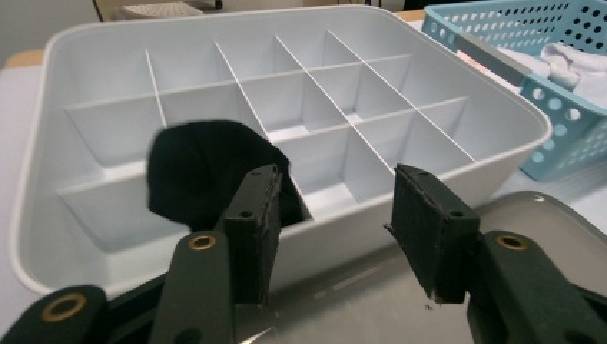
[request] Ranking the point at (40, 221) and the point at (68, 208) by distance from the camera, which comes out farther?
[reply] The point at (68, 208).
[request] Ranking the rolled black sock at (204, 172) and the point at (491, 205) by distance from the camera, which comes out farther?
[reply] The point at (491, 205).
[request] Ranking the point at (434, 314) and the point at (487, 199) by distance from the camera, which comes out farther?
[reply] The point at (487, 199).
